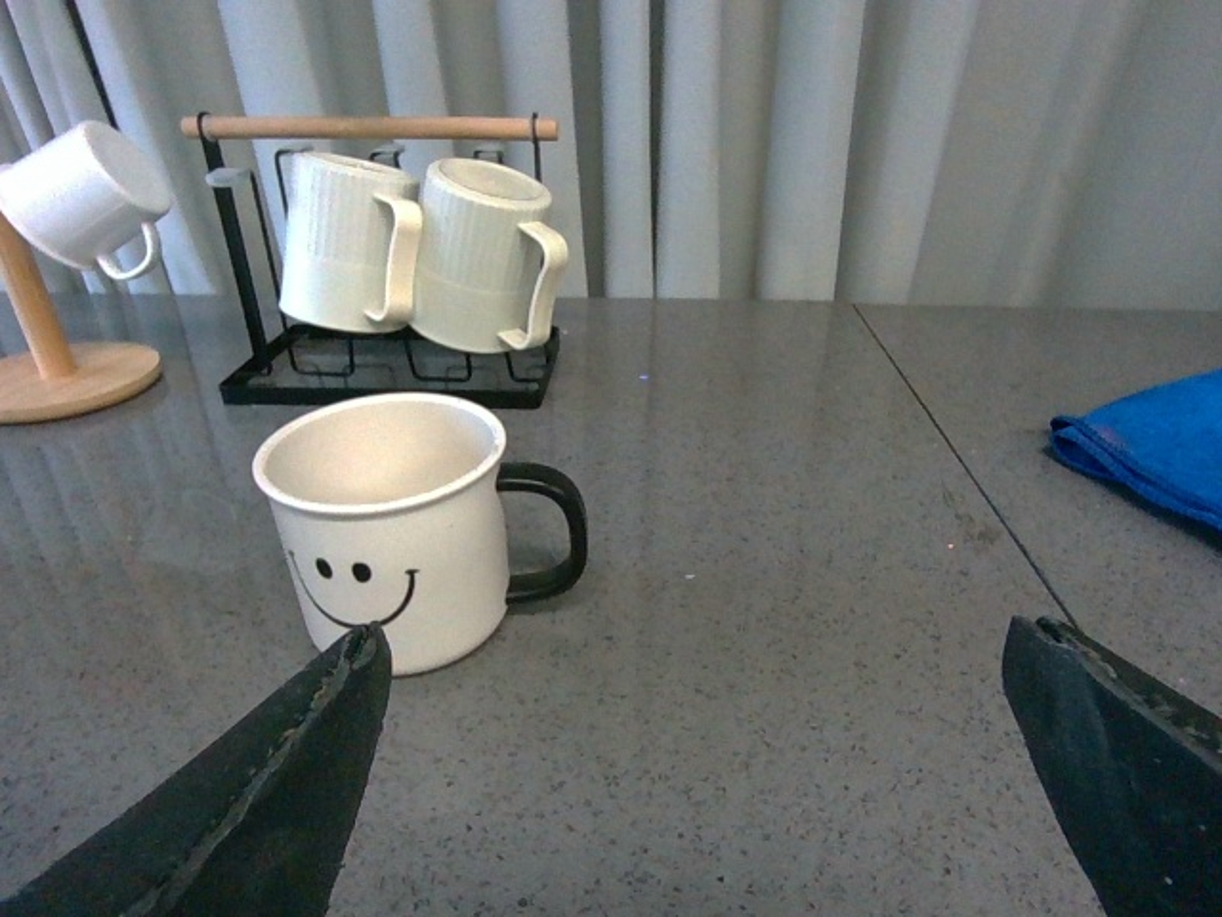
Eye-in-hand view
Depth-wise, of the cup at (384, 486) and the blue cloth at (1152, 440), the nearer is the cup.
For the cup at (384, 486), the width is 10.8 centimeters.
